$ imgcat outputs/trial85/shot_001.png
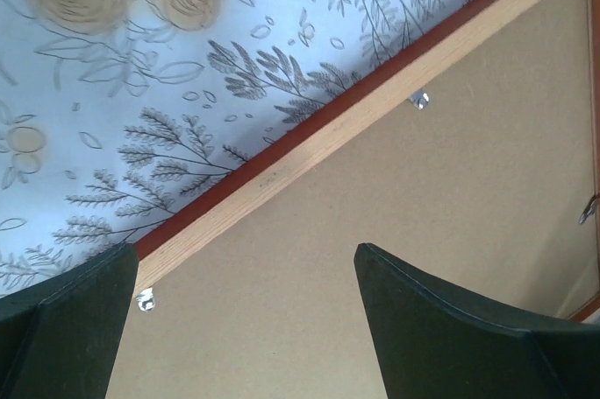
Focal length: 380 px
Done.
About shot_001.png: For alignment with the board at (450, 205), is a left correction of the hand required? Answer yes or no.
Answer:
no
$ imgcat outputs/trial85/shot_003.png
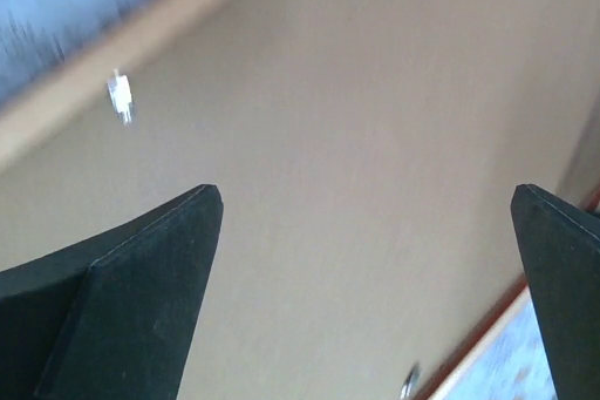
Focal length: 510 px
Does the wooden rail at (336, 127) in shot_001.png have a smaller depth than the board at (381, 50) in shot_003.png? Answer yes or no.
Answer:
yes
